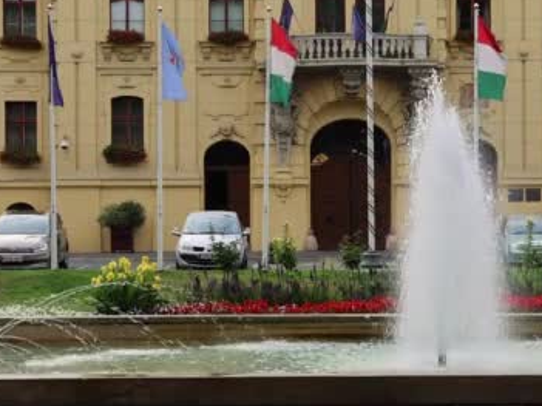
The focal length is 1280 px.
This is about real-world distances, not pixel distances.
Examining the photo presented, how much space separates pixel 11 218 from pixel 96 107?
9.62m

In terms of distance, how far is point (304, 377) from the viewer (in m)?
9.13

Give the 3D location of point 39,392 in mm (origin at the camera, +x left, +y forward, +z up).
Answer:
(1650, 9248, -1355)

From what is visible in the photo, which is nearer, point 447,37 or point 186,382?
point 186,382

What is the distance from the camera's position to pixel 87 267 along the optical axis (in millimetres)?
31730

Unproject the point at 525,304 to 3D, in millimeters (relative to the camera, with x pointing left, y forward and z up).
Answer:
(-3411, 17052, -1366)

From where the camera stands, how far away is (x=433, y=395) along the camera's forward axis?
9185mm

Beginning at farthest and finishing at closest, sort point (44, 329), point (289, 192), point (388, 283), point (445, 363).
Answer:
point (289, 192), point (388, 283), point (44, 329), point (445, 363)

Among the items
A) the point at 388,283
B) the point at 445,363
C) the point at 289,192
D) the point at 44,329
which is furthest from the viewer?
the point at 289,192

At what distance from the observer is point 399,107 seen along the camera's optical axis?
1655 inches

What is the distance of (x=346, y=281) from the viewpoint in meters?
20.3

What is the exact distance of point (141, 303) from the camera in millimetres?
17073

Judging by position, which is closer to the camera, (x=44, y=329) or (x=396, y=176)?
(x=44, y=329)

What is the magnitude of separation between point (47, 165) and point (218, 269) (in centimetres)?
1604

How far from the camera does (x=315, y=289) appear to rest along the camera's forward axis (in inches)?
730

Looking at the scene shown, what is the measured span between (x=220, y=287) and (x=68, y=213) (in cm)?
2434

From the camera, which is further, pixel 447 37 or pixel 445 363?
pixel 447 37

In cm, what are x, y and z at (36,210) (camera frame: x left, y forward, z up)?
(778, 4307, -26)

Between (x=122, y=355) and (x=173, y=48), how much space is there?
1781 cm

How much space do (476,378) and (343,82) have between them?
32.7 m

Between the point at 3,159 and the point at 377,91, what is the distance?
12.6 meters

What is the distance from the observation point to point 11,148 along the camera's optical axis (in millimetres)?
43459

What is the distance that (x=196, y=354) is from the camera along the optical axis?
14.2 meters
